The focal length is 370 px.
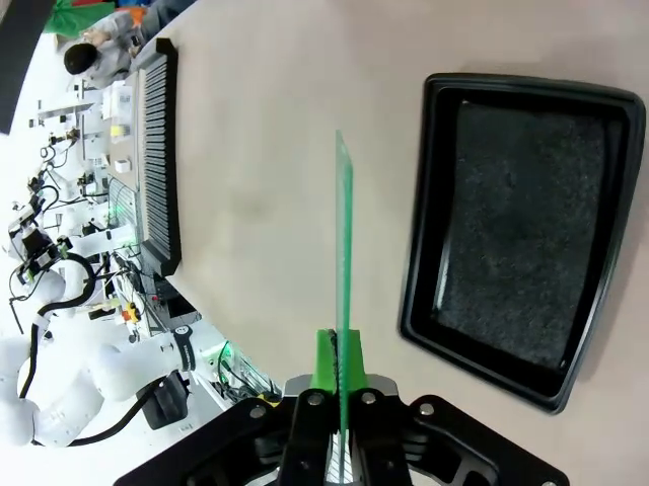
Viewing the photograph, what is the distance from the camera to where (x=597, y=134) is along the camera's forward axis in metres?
0.157

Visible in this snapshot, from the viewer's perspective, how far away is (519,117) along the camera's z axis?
19.2 centimetres

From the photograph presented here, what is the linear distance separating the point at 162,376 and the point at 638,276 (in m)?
1.007

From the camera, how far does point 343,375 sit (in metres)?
0.114

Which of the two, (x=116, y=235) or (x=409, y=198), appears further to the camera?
(x=116, y=235)

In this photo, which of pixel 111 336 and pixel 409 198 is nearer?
pixel 409 198

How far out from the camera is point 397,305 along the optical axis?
0.311 meters

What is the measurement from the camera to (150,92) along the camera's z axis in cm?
68.2

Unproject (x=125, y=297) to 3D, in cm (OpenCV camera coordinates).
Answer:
(-145.8, 33.6, 236.2)

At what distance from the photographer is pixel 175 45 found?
60.0cm

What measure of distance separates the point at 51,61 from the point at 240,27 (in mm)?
4687

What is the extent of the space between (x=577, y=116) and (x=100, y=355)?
1.013 metres

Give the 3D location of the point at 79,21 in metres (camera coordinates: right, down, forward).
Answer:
(-2.224, -2.070, 2.258)

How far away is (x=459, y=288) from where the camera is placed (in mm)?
247

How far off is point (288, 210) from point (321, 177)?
0.230 ft

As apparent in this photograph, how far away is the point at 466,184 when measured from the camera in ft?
0.754

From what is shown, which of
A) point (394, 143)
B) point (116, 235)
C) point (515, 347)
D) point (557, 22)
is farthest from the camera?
point (116, 235)
